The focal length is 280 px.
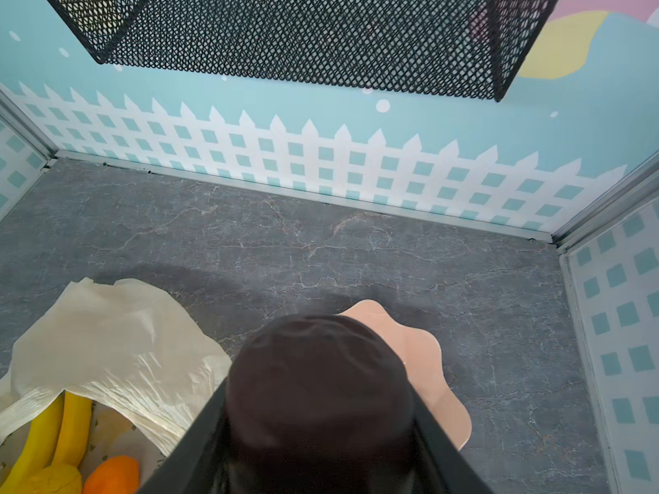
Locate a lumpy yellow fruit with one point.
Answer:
(49,483)

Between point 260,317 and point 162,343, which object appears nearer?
point 162,343

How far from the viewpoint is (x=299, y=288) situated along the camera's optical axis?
504 mm

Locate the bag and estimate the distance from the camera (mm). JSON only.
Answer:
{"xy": [111, 343], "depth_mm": 310}

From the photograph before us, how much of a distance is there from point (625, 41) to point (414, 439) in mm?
473

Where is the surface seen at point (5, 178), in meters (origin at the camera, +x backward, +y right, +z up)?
(-0.605, -0.754, 0.148)

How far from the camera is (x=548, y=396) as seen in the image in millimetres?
437

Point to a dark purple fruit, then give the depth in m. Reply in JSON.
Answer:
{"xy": [319, 385], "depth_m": 0.070}

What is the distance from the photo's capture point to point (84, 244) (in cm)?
53.4

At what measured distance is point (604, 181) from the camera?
47.0 cm

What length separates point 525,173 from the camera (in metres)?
0.48

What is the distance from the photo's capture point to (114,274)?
1.660 feet

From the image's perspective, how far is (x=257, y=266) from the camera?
0.52m

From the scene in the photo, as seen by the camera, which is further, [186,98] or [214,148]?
[214,148]

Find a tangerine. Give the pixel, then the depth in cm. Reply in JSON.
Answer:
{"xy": [115, 473], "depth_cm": 34.6}

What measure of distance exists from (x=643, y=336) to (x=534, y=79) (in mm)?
376

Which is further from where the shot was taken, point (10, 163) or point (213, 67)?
point (10, 163)

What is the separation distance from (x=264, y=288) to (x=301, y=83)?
326 mm

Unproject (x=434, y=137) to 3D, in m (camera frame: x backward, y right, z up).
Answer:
(-0.462, 0.171, 0.168)

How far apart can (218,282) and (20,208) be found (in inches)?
19.32

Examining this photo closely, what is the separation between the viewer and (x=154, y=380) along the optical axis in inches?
10.81
